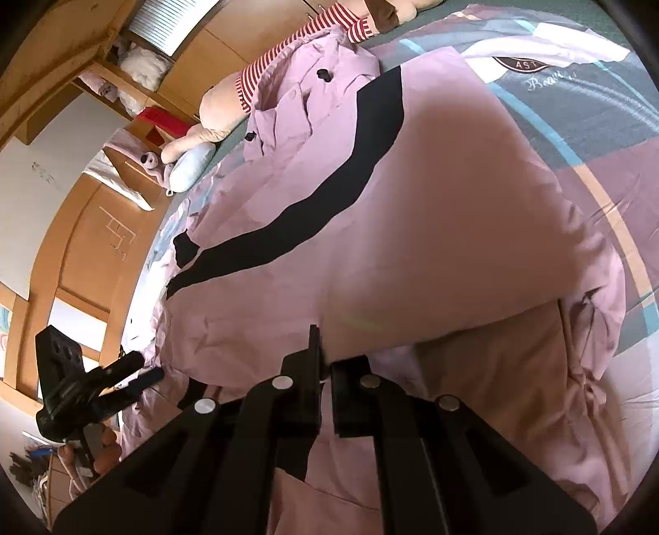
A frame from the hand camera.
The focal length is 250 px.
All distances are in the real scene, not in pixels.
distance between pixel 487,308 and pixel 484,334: 1.3 centimeters
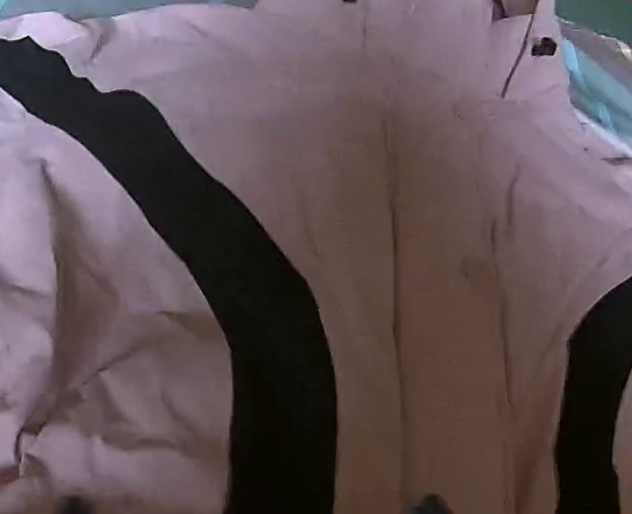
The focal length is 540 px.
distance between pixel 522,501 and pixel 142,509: 16.2 centimeters
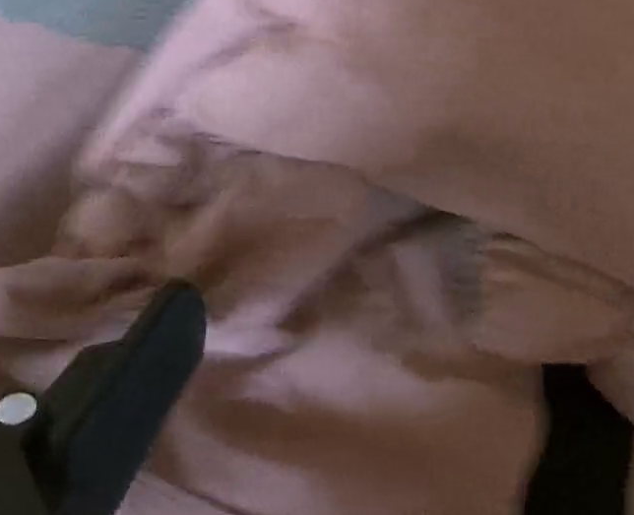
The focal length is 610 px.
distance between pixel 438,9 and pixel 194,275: 7.8 centimeters
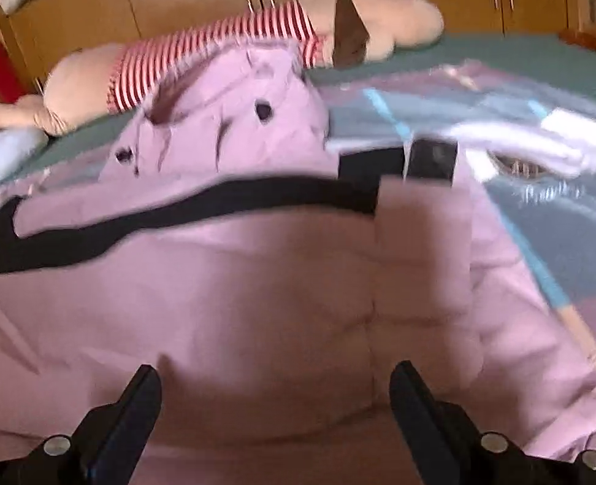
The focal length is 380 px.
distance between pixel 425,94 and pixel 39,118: 89.7 centimeters
